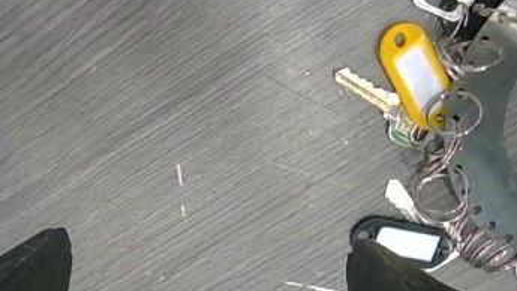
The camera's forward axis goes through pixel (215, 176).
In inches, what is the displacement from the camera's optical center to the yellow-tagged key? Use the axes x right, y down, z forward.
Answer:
(3.3, -1.7, 9.7)
